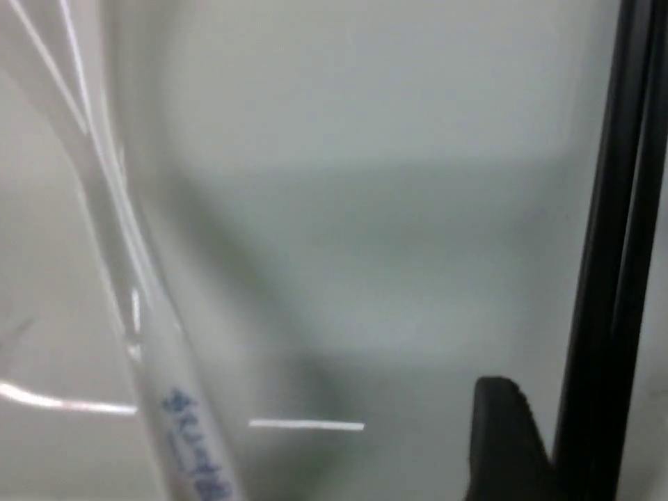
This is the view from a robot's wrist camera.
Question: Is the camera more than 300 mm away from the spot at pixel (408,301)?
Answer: No

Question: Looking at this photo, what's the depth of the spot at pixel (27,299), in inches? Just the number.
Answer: 5.5

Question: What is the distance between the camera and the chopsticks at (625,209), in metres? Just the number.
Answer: 0.120

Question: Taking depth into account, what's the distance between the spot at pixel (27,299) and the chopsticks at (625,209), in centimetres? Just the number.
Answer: 12.5

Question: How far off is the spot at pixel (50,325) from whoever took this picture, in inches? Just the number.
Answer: 5.6

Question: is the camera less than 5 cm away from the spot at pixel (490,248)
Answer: No

